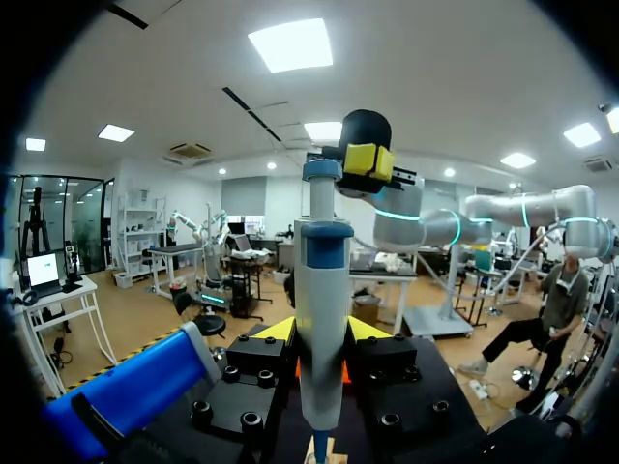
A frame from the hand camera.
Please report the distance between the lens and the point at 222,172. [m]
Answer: 4.856m
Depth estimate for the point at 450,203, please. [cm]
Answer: 481.7cm
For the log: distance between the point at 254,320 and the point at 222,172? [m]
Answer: 4.228m
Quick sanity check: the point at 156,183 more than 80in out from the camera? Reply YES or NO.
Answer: YES
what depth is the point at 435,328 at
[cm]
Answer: 185.2cm
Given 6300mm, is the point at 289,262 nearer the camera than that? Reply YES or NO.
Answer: YES
